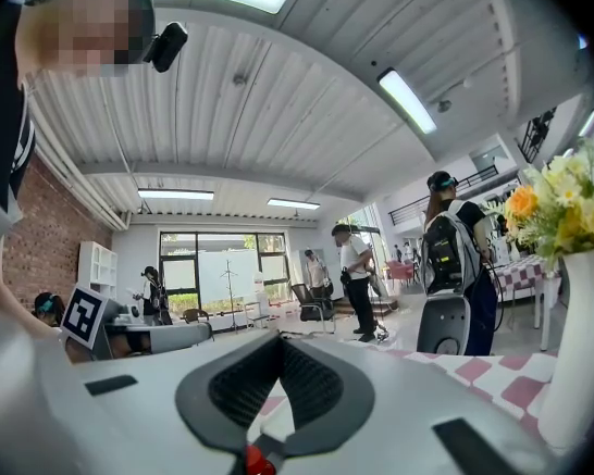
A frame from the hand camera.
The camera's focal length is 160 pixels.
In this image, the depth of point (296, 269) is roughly four hundred forty-four centimetres.
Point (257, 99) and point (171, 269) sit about four hundred seven centimetres from each other.
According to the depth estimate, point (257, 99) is one hundred fifty centimetres from the camera.
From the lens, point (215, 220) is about three hundred ninety-nine centimetres away.
